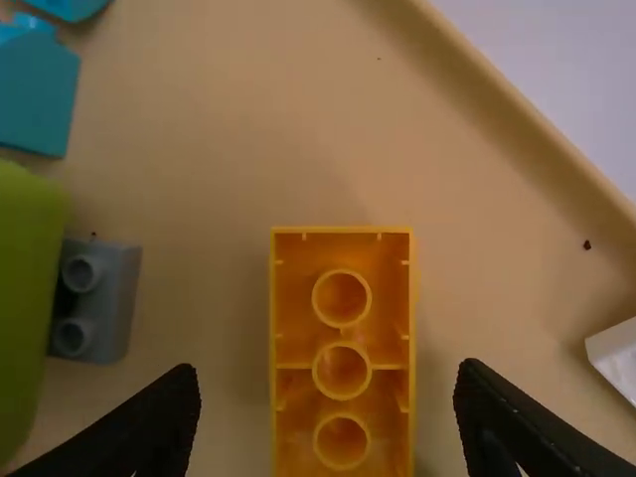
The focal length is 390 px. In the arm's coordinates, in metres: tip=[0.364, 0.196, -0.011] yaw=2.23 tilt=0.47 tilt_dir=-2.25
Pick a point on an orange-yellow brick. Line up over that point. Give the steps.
Orange-yellow brick: pixel (342, 297)
Where the gripper would land: (328, 383)
Error right in the image ≈ 0.004 m
Error up in the image ≈ 0.021 m
Image right, in the arm's axes = (cos(yaw), sin(yaw)) = (cos(2.23), sin(2.23)) = (-0.612, 0.790)
Image up, in the arm's axes = (-sin(yaw), cos(yaw)) = (-0.790, -0.612)
Move = error right * image right + error up * image up = 0.004 * (-0.612, 0.790) + 0.021 * (-0.790, -0.612) = (-0.019, -0.010) m
Goal = tip + move = (0.364, 0.196) + (-0.019, -0.010) = (0.345, 0.186) m
Length of the move = sqrt((-0.019)^2 + (-0.010)^2) = 0.021 m
Lined up before moving (within 0.02 m)? 0.021 >= 0.02, so no
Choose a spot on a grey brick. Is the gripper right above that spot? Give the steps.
Grey brick: pixel (106, 297)
Where the gripper would land: (328, 383)
Error right in the image ≈ -0.061 m
Error up in the image ≈ 0.019 m
Image right, in the arm's axes = (cos(yaw), sin(yaw)) = (cos(2.23), sin(2.23)) = (-0.612, 0.790)
Image up, in the arm's axes = (-sin(yaw), cos(yaw)) = (-0.790, -0.612)
Move = error right * image right + error up * image up = -0.061 * (-0.612, 0.790) + 0.019 * (-0.790, -0.612) = (0.022, -0.060) m
Goal = tip + move = (0.364, 0.196) + (0.022, -0.060) = (0.386, 0.136) m
Length of the move = sqrt(0.022^2 + (-0.060)^2) = 0.064 m
Lined up (within 0.02 m)? 0.064 >= 0.02, so no
